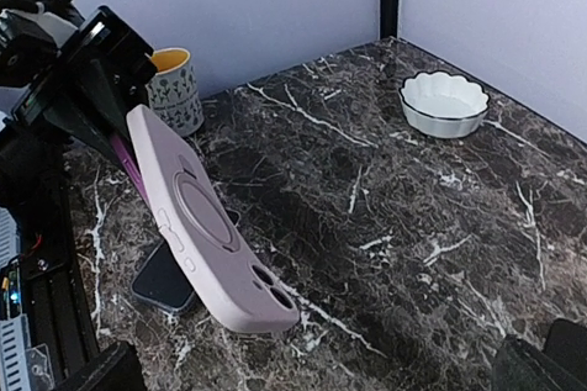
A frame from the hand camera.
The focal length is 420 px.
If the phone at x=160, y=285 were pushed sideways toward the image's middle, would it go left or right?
right
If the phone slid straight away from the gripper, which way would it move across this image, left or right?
left
